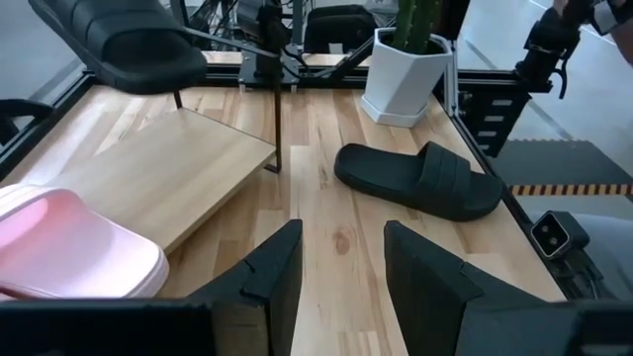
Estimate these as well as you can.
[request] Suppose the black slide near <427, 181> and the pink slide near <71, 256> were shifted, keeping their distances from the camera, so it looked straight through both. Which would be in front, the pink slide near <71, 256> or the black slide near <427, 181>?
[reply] the pink slide
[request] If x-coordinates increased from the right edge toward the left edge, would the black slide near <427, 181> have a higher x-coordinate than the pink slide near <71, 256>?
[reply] no
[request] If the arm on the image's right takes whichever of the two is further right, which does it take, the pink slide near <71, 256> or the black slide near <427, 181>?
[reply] the black slide
